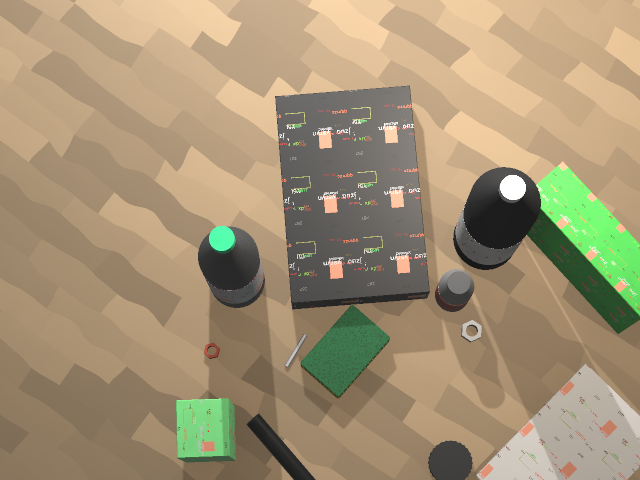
Prompt: Give me the range from the camera to the box at <351, 197>. Answer in a sentence.
Response: The scene depth at the box at <351, 197> is 198 cm.

Prompt: How far does the camera sit from the sponge at <345, 351>? Answer in a sentence.
Response: Measured from the camera, the sponge at <345, 351> is 197 cm away.

Prompt: Roughly how far is the bottle at <454, 290> from the sponge at <345, 351> in the actual scene? Answer in a sentence.
Response: The segment joining the bottle at <454, 290> and the sponge at <345, 351> has a length of 17 cm.

Prompt: Is the bottle at <454, 290> less than 310 cm out from the lens?
Response: Yes

Prompt: Between the box at <351, 197> and point <295, 95>, how far is it? Answer in a sentence.
Response: Point <295, 95> and the box at <351, 197> are 16 cm apart.

